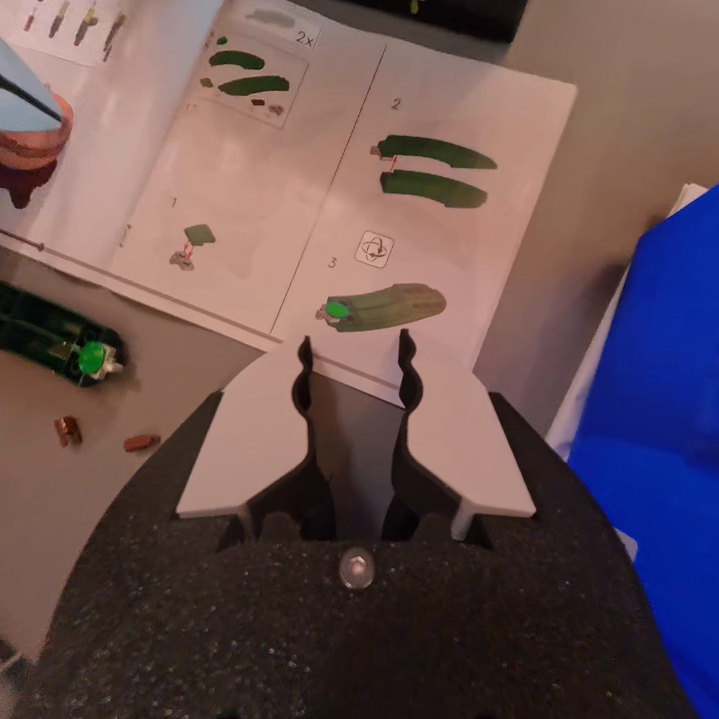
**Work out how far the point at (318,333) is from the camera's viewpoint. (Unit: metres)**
About 0.15 m.

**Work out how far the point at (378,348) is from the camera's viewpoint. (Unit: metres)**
About 0.15 m.

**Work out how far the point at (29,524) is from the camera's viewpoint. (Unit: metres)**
About 0.16 m.

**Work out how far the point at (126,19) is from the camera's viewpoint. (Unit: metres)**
About 0.17 m.

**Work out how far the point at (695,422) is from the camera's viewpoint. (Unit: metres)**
About 0.08 m.

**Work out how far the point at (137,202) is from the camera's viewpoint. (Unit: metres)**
About 0.16 m.

